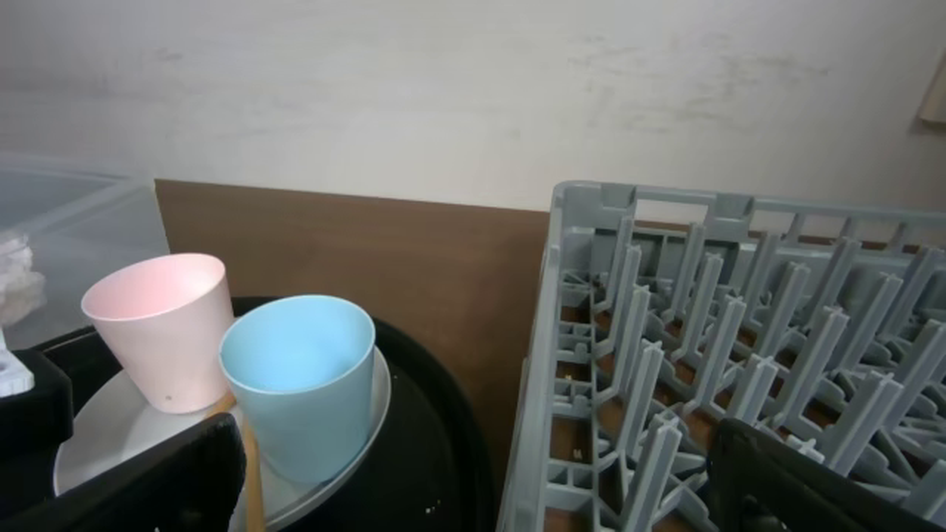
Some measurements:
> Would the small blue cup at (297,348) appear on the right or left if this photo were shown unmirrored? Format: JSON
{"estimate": "left"}
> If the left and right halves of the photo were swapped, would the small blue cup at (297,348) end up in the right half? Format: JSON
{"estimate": "yes"}
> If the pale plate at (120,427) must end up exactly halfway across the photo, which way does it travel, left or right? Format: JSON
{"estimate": "right"}
